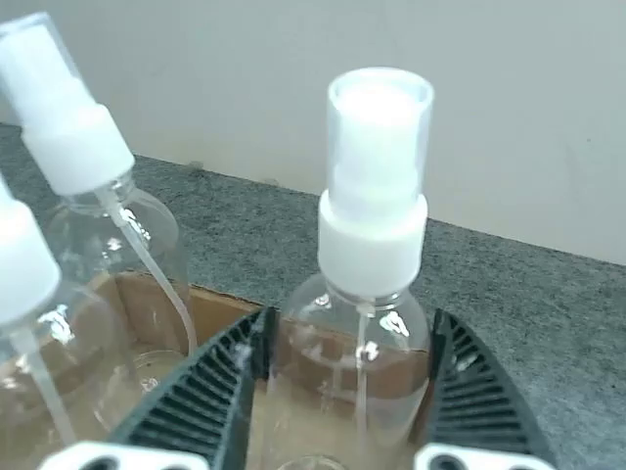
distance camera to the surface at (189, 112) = 32.9 cm
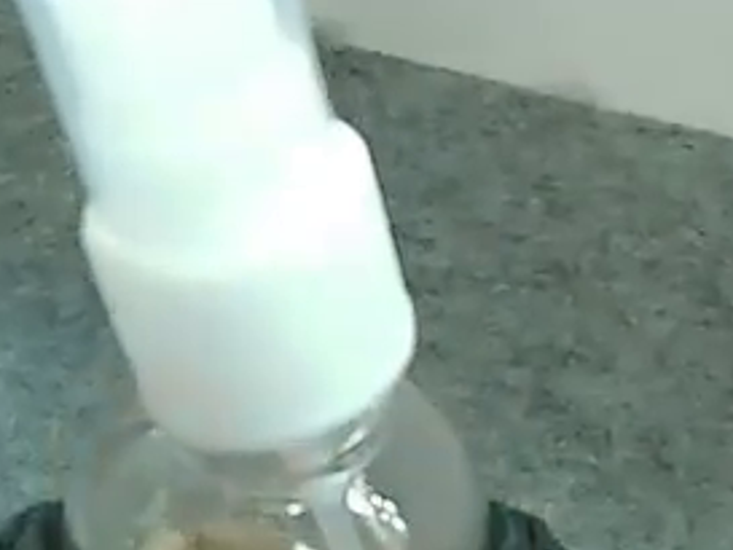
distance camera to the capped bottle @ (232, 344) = 8.4 cm
